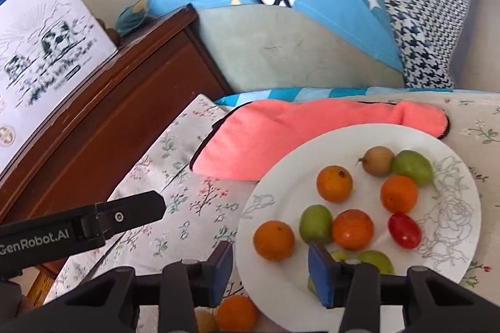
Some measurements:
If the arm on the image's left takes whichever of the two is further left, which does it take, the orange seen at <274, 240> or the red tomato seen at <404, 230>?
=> the orange
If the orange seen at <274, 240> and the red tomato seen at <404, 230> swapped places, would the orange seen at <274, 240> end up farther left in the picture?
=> no
